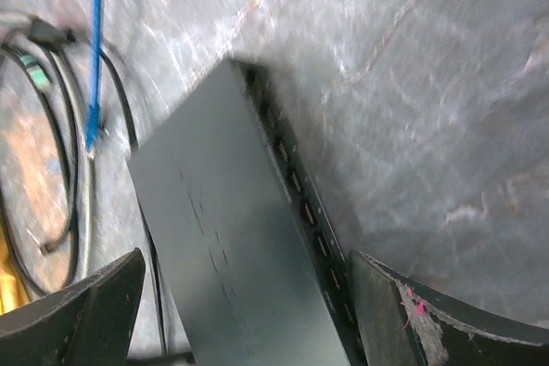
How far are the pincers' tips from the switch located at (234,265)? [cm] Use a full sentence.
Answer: Right now, the switch located at (234,265) is 2.1 cm from the gripper tips.
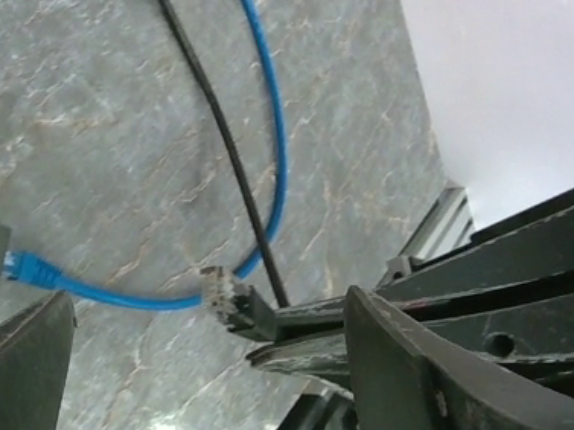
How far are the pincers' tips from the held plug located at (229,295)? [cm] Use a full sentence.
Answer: Right now, the held plug located at (229,295) is 1.5 cm from the gripper tips.
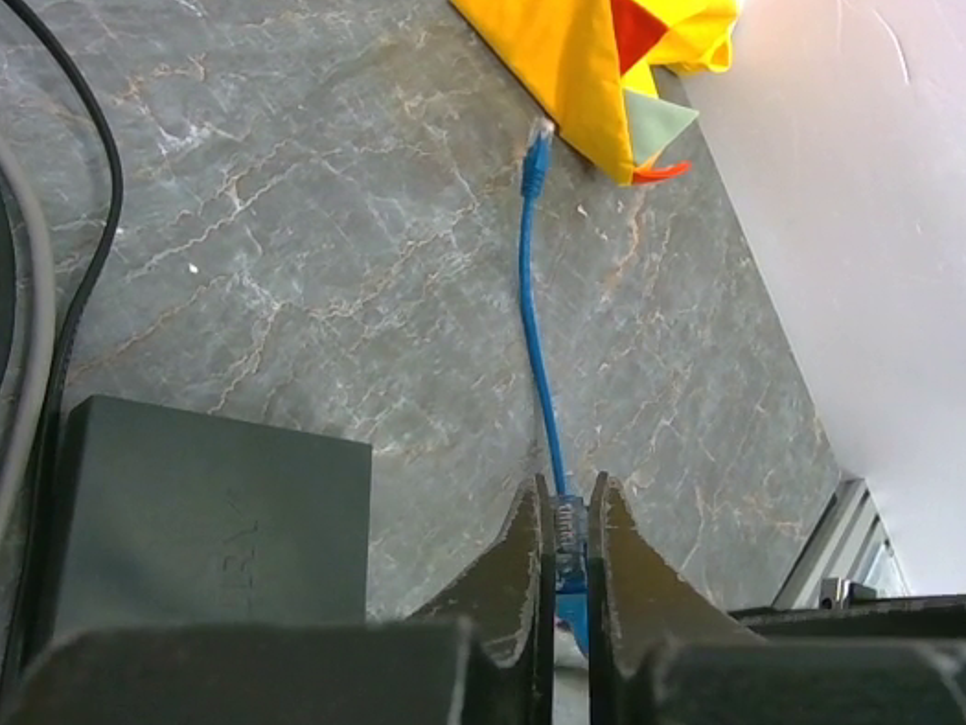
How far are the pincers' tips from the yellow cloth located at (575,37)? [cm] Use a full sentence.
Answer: Right now, the yellow cloth located at (575,37) is 35.4 cm from the gripper tips.
